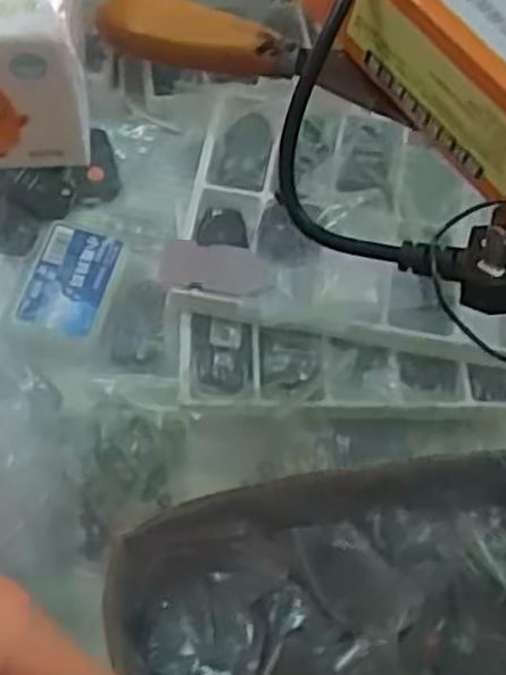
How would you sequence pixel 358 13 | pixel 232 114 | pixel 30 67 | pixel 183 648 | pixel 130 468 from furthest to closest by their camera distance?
pixel 232 114, pixel 130 468, pixel 183 648, pixel 358 13, pixel 30 67

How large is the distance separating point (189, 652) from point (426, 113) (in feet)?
1.046

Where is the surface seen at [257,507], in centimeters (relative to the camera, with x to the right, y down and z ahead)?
(0.2, 10.0, 52.0)

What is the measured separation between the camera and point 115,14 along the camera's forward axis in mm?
329

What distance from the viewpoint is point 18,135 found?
296 mm

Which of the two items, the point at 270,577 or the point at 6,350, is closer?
the point at 270,577

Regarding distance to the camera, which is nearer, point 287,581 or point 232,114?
point 287,581

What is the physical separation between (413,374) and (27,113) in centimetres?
36.2

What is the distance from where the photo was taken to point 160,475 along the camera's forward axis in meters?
0.561

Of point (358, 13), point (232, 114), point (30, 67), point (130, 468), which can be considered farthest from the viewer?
point (232, 114)

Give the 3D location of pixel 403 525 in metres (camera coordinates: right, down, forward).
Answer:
(0.085, 0.107, 0.510)

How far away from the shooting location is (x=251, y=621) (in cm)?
49.4

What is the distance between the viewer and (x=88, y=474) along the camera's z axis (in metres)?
0.547

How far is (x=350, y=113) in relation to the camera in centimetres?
64.1

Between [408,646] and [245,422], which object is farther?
[245,422]

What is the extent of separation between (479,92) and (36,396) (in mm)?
368

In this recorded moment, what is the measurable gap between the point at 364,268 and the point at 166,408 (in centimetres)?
16.5

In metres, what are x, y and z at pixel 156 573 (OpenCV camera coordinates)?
(-0.055, 0.133, 0.499)

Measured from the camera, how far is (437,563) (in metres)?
0.522

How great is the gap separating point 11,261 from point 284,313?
0.672 ft

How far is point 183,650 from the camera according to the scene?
0.483 metres

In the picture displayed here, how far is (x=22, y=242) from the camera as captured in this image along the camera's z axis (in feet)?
2.036

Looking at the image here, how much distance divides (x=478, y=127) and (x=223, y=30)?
0.106m
